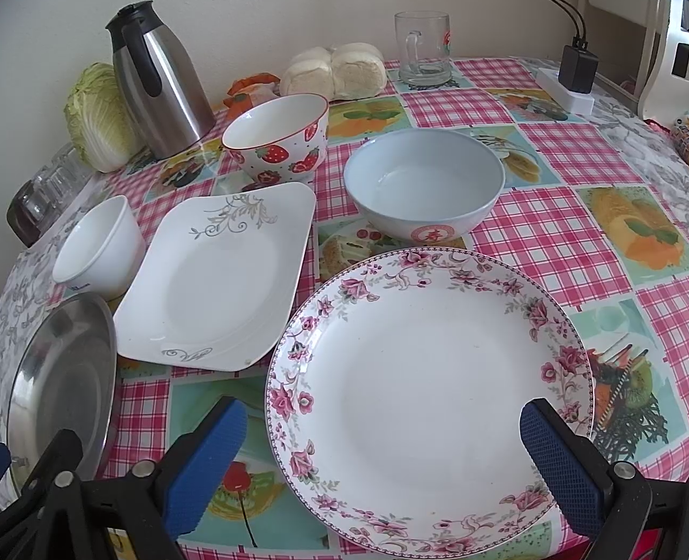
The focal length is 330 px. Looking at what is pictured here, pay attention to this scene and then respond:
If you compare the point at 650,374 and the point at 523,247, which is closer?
the point at 650,374

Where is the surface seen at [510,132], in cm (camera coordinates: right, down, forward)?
(18.6, -17.5, 31.9)

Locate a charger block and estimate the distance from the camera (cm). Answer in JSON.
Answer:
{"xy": [576, 74], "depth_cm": 30.2}

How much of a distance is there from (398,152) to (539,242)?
13.7 centimetres

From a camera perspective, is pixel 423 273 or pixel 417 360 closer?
pixel 417 360

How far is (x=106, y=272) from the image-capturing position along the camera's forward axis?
25.7 centimetres

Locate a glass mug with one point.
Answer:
(422, 50)

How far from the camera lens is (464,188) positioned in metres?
0.233

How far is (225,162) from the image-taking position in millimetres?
386

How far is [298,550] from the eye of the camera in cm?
13.6

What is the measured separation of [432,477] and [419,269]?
0.128 m

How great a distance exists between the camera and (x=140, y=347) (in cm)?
21.4

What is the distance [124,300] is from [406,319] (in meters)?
0.236

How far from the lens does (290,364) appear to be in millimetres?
185

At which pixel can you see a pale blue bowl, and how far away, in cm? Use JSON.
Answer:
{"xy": [422, 187], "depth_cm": 24.6}

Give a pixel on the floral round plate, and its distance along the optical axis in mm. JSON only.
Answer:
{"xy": [428, 396], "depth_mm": 175}

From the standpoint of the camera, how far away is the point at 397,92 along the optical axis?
0.424 metres

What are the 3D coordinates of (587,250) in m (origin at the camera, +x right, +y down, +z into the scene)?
(0.194, -0.028, 0.212)

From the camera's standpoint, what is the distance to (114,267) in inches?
10.45

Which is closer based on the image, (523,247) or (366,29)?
(523,247)

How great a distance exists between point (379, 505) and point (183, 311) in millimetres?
207
